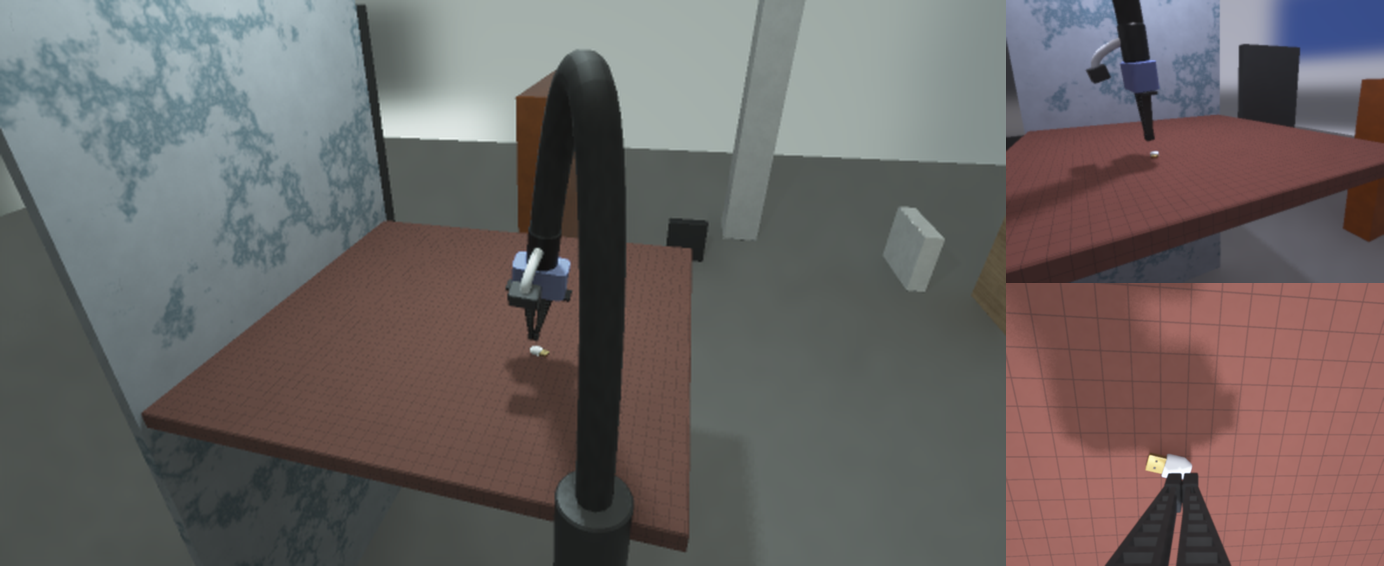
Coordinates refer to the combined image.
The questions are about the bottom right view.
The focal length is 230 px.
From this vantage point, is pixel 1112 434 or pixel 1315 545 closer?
pixel 1112 434

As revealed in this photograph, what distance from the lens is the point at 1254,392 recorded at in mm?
152

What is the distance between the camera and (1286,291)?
133 millimetres

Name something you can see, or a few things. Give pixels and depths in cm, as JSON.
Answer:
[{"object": "USB stick", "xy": [1168, 464], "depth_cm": 15.4}]

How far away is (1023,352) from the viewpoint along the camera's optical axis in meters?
0.131

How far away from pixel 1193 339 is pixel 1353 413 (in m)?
0.126

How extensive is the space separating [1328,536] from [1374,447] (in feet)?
0.296

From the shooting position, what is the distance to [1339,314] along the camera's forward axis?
140mm

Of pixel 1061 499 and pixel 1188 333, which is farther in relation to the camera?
pixel 1061 499

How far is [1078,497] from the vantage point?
0.545ft

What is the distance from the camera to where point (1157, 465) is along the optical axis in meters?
0.156

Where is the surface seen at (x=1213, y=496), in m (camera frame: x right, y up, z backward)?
(0.015, -0.056, -0.177)

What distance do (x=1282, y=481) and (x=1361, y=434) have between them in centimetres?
6.9

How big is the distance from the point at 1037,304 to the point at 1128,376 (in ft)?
0.194

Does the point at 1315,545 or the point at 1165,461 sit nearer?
the point at 1165,461

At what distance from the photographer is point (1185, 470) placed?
0.158 m

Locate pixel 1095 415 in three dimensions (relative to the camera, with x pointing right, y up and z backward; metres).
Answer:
(-0.064, 0.006, -0.147)

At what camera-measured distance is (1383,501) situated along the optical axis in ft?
0.643
